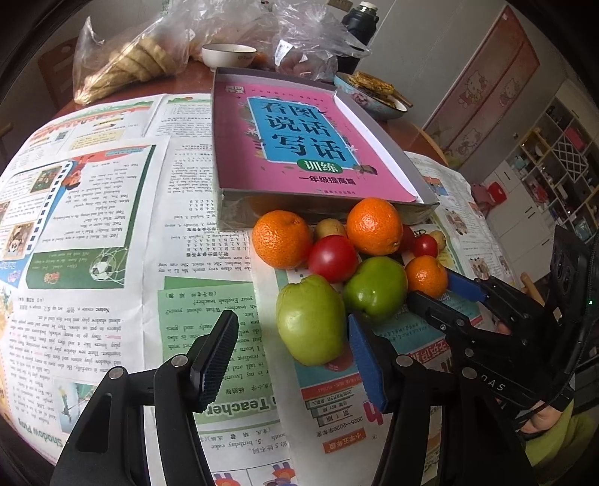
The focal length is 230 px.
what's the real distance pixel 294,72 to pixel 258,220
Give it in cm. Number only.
42.5
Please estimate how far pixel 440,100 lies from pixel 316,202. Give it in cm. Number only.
180.1
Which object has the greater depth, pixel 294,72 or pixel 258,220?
pixel 294,72
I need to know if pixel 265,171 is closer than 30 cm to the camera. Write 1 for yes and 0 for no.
1
